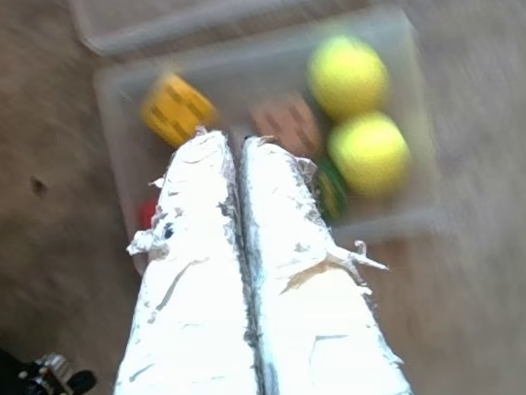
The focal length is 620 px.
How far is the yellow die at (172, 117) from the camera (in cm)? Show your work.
Physical span ≈ 5.1 cm
Endpoints: (159, 134), (195, 90)
Span in the image = √((195 − 159)² + (134 − 90)²) = 57 px
Distance = focal length × physical span / span in the image = 620 × 5.1 / 57 = 55.5 cm
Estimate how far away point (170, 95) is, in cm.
55.0
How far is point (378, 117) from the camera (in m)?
0.56
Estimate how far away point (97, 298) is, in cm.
62.1
